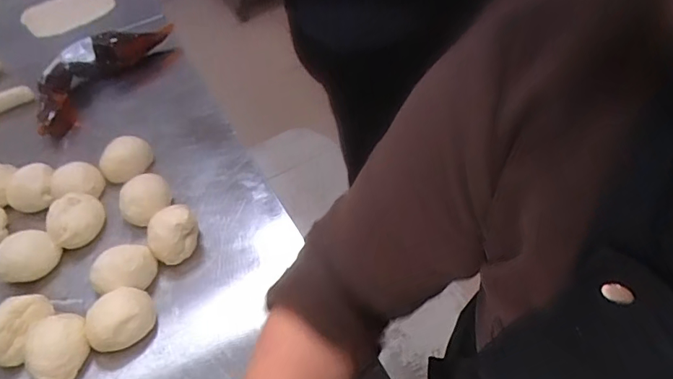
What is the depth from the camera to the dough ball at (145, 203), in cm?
60.5
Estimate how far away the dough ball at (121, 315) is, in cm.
51.0
